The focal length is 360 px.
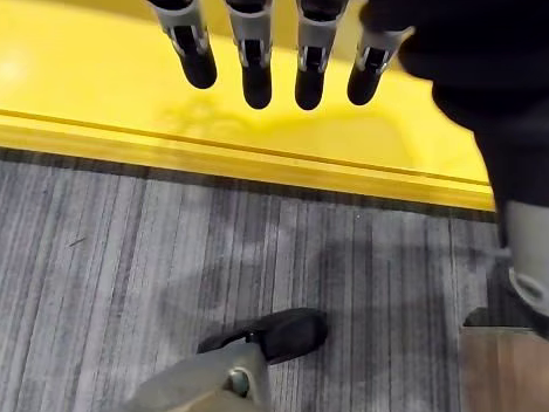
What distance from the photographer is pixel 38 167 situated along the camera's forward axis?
548 millimetres

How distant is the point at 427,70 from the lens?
0.300 ft

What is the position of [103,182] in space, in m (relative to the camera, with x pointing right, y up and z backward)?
(-0.249, 0.034, -0.552)

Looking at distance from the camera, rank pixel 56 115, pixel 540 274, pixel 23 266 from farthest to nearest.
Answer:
pixel 23 266
pixel 56 115
pixel 540 274

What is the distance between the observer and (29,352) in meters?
0.479

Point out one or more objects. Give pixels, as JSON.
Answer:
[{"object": "grey carpet", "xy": [56, 229]}]

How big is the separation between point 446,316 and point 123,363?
18.17 inches

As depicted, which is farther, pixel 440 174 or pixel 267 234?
pixel 267 234

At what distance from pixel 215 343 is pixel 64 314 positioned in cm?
20.0

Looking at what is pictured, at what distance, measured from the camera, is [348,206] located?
57.8 centimetres

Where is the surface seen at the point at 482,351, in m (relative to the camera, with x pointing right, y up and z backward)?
(0.308, -0.216, -0.518)

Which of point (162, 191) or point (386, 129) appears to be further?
point (162, 191)

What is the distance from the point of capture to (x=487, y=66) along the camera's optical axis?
79 millimetres

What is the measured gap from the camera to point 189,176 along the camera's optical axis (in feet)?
1.863

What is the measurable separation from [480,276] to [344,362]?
257mm

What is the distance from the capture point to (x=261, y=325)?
51.3 centimetres

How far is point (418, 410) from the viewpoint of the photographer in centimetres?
49.4

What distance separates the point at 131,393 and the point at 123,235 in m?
0.209
